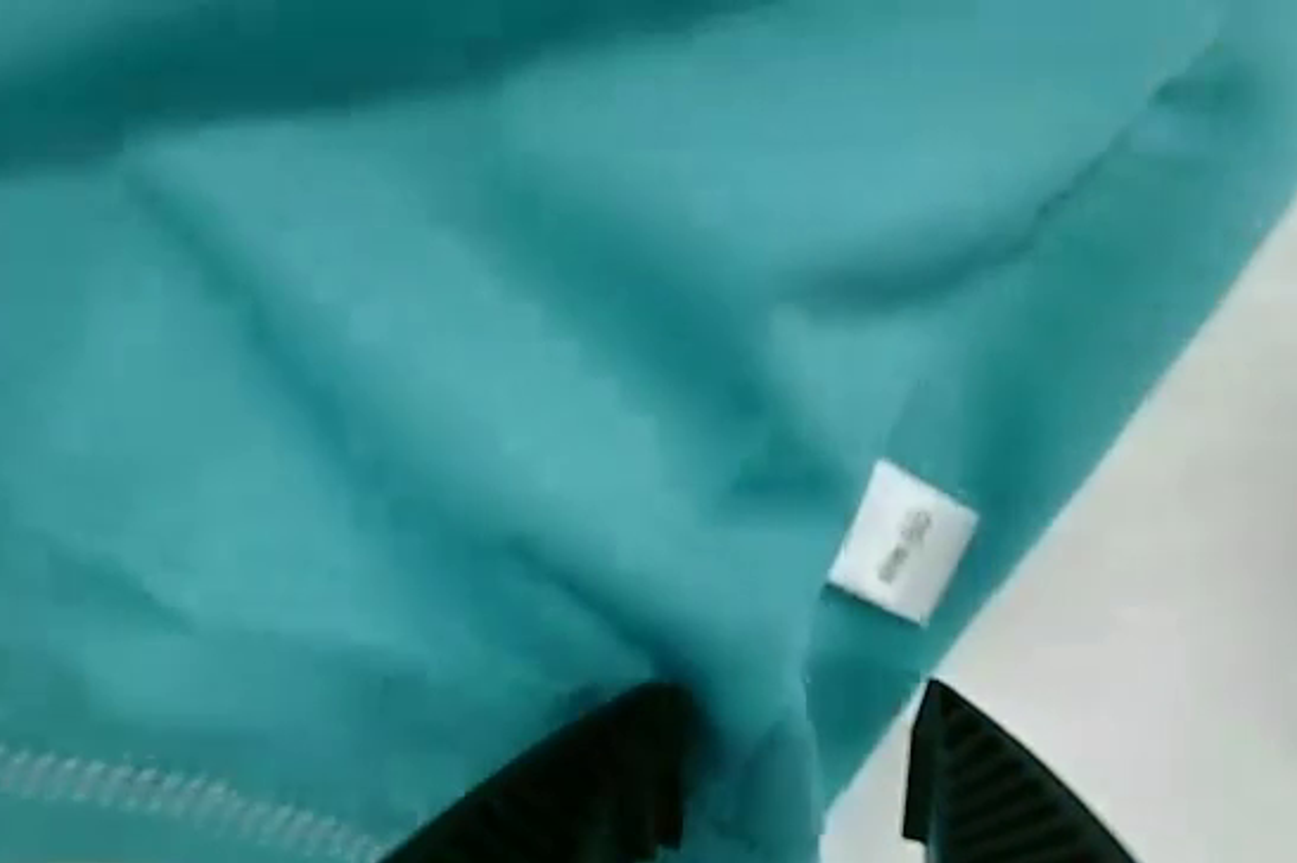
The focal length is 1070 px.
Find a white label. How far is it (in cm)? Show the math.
Location: (902, 541)
Opposite edges: (875, 605), (931, 484)
Span in the image = √((931 - 875)² + (605 - 484)²) = 133 px
Real span ≈ 1.6 cm
Distance = focal length · real span / span in the image = 1070 · 1.6 / 133 = 12.9 cm
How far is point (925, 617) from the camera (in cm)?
13.3
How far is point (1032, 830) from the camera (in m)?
0.102
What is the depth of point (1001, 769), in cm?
11.3
